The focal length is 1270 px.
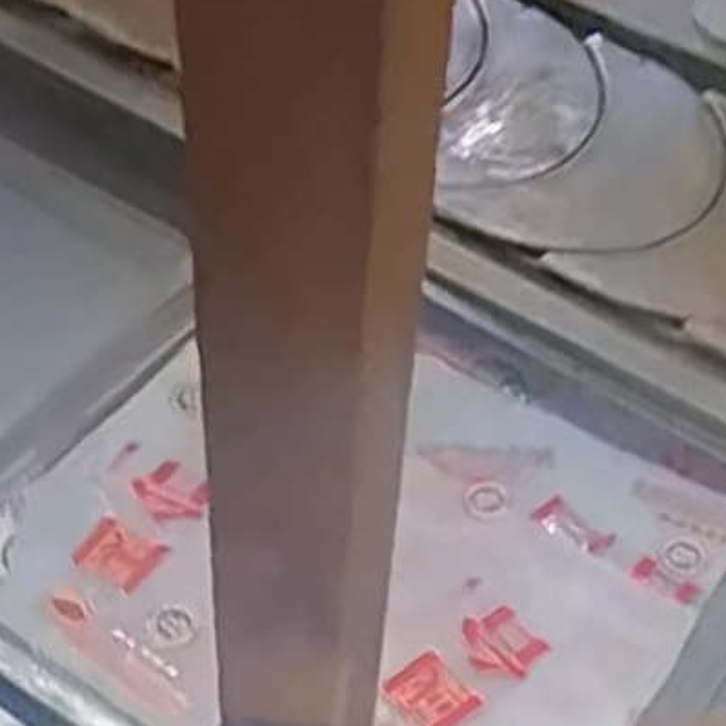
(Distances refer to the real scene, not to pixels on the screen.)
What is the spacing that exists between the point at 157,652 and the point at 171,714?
0.029 meters

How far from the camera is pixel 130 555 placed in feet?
1.663

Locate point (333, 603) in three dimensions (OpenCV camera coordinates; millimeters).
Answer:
(-7, 55, 287)

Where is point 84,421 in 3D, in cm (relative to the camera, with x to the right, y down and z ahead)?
(-11.7, 2.6, 54.8)

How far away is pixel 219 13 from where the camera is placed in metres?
0.211

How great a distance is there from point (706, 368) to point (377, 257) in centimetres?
38.5

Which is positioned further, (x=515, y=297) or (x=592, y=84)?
(x=592, y=84)

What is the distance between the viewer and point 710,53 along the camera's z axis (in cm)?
71.5

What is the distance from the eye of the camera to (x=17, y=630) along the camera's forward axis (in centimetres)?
48.2

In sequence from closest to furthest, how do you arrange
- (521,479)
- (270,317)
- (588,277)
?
1. (270,317)
2. (521,479)
3. (588,277)

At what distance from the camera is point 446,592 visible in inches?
19.49

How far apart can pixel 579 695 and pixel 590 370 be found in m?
0.155

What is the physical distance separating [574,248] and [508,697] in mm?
246

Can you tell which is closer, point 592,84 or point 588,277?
point 588,277

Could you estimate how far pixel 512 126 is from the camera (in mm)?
691

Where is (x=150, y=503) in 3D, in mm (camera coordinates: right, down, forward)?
(-87, 58, 527)

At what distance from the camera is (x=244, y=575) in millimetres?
303

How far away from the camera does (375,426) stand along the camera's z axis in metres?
0.252

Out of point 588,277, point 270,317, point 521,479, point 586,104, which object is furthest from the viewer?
point 586,104

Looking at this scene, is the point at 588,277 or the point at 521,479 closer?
the point at 521,479

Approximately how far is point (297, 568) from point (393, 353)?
0.072m

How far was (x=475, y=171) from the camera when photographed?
65.9cm

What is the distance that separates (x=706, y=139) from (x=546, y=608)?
303mm
